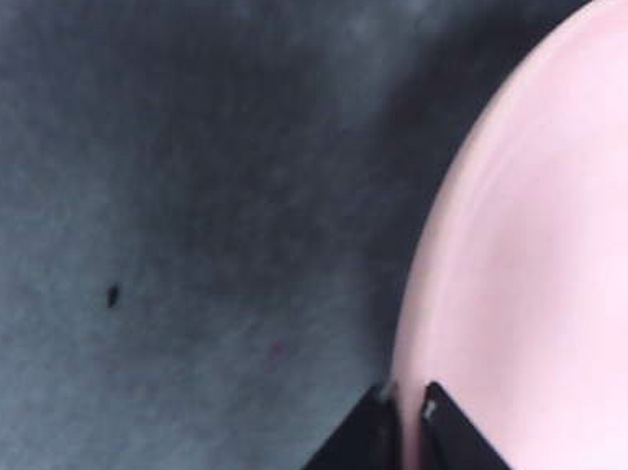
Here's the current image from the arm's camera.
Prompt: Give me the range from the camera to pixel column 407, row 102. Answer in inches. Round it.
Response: 9

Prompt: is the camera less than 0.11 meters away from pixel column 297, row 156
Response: no

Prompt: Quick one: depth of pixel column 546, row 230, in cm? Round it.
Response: 15

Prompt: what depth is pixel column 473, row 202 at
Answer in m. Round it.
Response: 0.14

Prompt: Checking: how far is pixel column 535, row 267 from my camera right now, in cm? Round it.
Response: 15

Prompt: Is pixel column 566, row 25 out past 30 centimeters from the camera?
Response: no

